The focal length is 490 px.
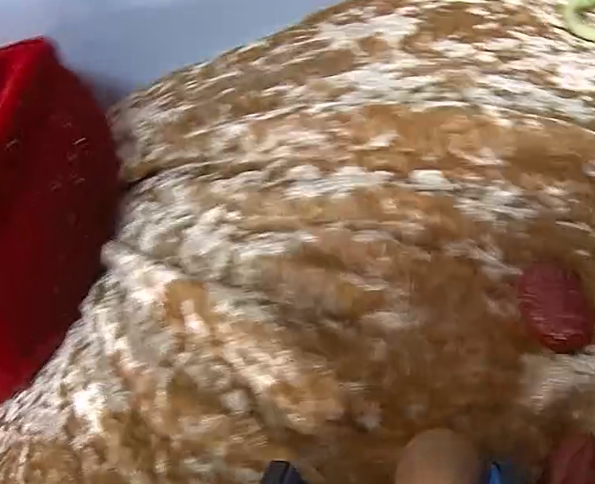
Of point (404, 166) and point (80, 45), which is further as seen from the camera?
point (80, 45)

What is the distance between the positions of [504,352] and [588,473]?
0.131ft

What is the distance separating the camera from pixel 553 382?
112 mm

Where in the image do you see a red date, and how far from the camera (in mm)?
(554, 307), 115 mm

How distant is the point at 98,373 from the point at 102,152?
0.089 meters

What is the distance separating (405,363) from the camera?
0.407 feet

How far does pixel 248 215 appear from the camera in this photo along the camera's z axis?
16.9 cm

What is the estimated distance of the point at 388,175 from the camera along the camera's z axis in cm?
16.3

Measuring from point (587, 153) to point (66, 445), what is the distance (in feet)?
0.624

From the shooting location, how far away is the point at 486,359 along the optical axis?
0.393 feet

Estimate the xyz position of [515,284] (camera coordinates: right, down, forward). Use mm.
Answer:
(61, 11, 129)

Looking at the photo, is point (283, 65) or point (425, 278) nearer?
point (425, 278)

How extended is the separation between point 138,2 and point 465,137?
0.189m

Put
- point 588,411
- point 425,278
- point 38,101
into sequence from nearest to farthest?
point 588,411 < point 425,278 < point 38,101

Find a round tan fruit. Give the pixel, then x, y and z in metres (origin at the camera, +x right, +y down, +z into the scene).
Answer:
(437, 473), at (0.030, 0.050, 0.096)

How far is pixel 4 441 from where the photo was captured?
15.3 cm

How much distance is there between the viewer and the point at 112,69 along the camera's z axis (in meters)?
0.255

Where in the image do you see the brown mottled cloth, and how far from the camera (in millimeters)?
[334,220], 157 millimeters

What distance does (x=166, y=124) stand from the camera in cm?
21.6

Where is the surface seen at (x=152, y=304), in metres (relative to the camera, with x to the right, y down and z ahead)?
(-0.047, 0.019, 0.155)
